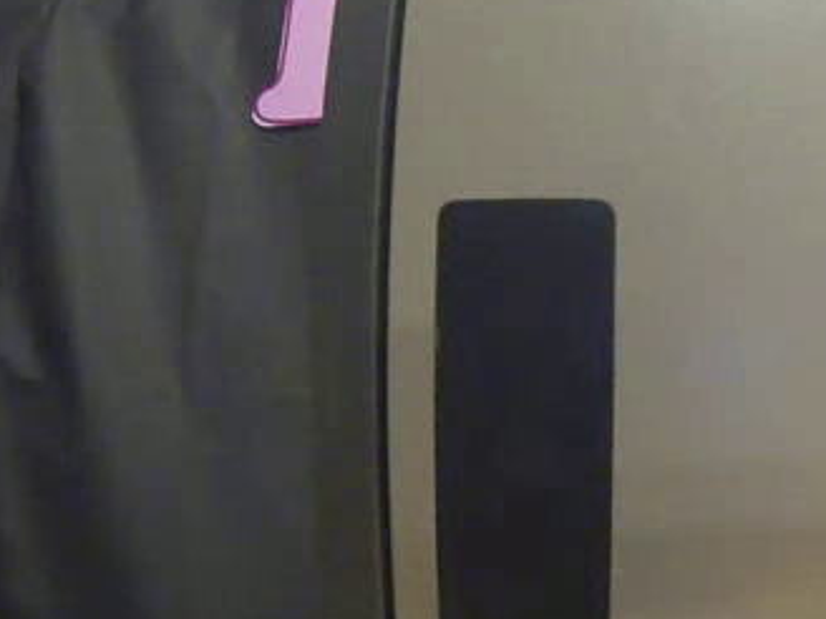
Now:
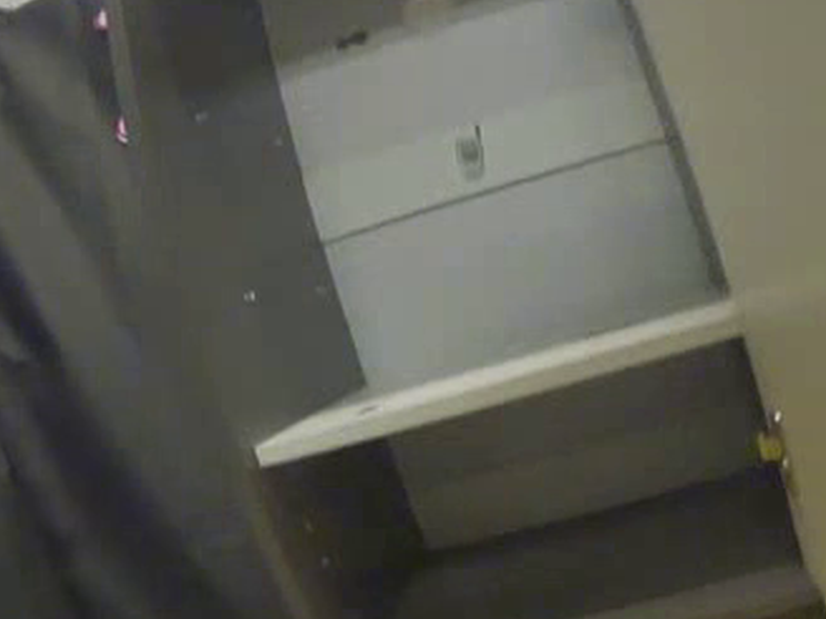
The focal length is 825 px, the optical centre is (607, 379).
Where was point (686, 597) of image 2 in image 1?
out of view
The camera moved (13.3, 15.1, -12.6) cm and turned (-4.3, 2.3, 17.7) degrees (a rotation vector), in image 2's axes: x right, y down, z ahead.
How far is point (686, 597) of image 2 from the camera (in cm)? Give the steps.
Same point in image 1: out of view, so can't triangulate
Estimated depth ≈ 56.1 cm
